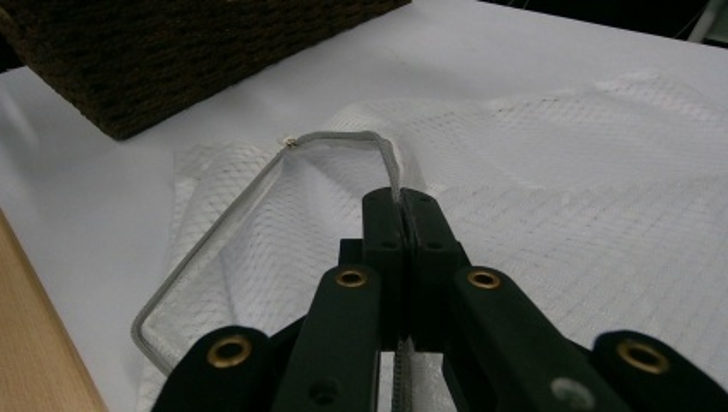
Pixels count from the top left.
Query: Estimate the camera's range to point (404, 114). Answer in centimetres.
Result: 28.6
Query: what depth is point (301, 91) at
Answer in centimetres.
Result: 32.3
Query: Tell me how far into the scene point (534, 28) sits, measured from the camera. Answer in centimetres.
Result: 38.1
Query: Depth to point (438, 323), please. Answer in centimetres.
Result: 8.0
